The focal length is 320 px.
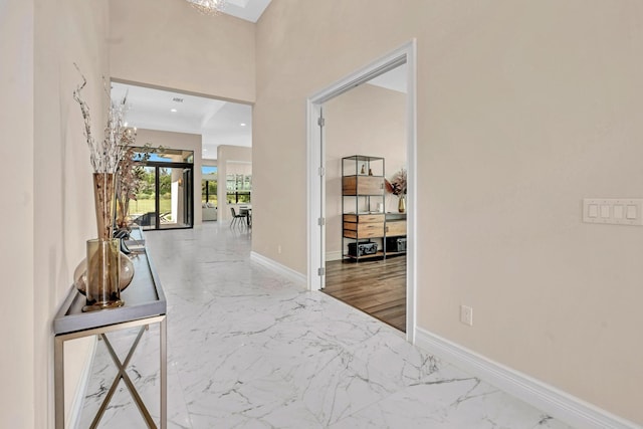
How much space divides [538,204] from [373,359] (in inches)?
57.0

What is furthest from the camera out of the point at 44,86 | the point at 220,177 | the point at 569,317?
the point at 220,177

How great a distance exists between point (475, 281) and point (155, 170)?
1078 centimetres

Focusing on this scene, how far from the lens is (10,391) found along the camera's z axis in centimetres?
87

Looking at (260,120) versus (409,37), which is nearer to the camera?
(409,37)

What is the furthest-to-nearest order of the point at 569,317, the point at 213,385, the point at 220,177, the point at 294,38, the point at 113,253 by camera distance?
1. the point at 220,177
2. the point at 294,38
3. the point at 213,385
4. the point at 569,317
5. the point at 113,253

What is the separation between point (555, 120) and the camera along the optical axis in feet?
5.55

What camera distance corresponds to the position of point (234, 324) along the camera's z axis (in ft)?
9.51

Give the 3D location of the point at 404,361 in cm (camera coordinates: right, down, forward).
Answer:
(58, 102, 227)

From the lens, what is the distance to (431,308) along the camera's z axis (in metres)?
2.39

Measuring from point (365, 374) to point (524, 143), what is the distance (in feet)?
5.56

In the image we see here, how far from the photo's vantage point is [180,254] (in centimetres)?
629

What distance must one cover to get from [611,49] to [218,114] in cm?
819

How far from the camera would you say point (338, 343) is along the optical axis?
2539 millimetres

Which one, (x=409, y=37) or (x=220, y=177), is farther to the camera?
(x=220, y=177)

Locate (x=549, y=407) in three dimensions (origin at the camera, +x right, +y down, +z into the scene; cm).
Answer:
(121, 102, 172)

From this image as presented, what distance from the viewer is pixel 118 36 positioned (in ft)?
13.8

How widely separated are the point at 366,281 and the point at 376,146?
3.04 m

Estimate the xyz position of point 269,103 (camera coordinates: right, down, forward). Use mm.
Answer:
(-769, -1643, 4824)

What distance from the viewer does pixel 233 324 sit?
290 cm

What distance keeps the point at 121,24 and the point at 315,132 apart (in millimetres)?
2976

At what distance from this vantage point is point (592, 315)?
5.19ft

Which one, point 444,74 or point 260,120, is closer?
point 444,74
